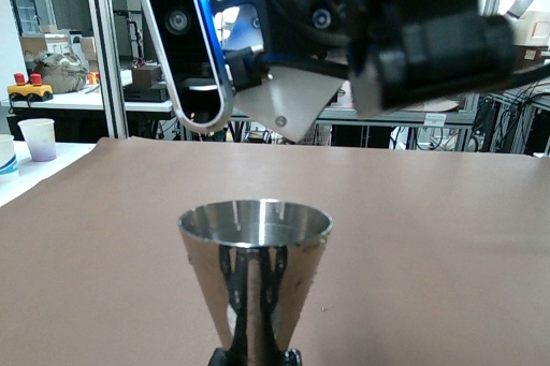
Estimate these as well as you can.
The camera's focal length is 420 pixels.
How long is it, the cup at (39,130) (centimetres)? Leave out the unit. 9.5
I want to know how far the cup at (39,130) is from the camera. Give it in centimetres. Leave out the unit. 95.5
